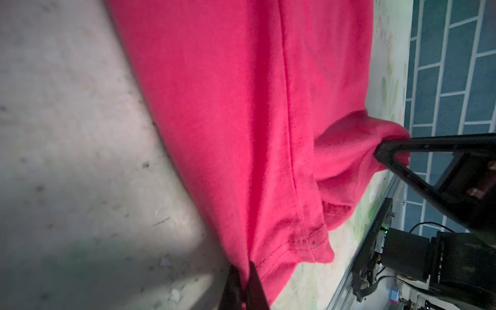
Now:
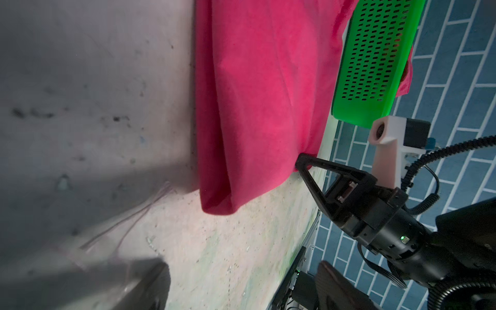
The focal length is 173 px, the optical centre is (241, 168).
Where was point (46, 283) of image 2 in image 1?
out of view
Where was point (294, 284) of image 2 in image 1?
[383, 245]
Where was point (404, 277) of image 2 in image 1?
out of view
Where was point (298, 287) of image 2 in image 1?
[392, 247]
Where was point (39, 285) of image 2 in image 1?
out of view
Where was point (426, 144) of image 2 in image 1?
moved
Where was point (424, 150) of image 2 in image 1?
out of view
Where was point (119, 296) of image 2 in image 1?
out of view
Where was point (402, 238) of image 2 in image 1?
out of view
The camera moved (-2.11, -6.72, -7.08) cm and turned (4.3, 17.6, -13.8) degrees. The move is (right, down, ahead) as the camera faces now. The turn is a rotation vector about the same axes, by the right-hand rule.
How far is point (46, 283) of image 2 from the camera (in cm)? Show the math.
Same point in image 1: out of view, so can't triangulate
Depth by eye ≈ 5.7 cm
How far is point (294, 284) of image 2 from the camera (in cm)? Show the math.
Same point in image 1: (383, 245)
Lens distortion: small, but non-square pixels can throw off triangulation
Depth by eye ≈ 41.4 cm
